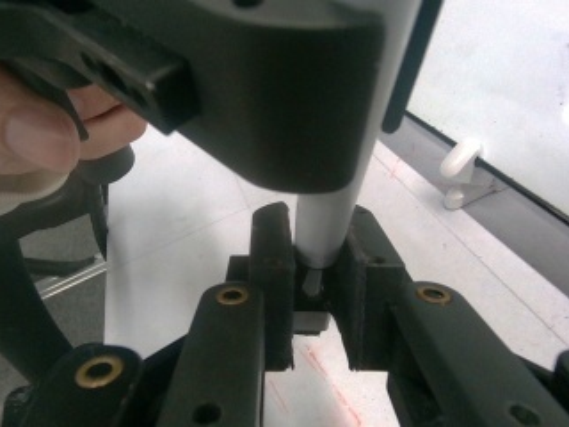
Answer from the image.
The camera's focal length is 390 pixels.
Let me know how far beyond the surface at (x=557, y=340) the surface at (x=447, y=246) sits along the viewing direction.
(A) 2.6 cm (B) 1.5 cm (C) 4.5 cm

C

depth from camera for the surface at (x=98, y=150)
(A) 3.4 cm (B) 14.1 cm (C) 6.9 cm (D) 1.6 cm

B

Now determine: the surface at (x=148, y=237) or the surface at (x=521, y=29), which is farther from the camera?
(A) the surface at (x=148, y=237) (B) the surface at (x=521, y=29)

A

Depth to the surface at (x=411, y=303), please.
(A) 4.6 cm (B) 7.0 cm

B

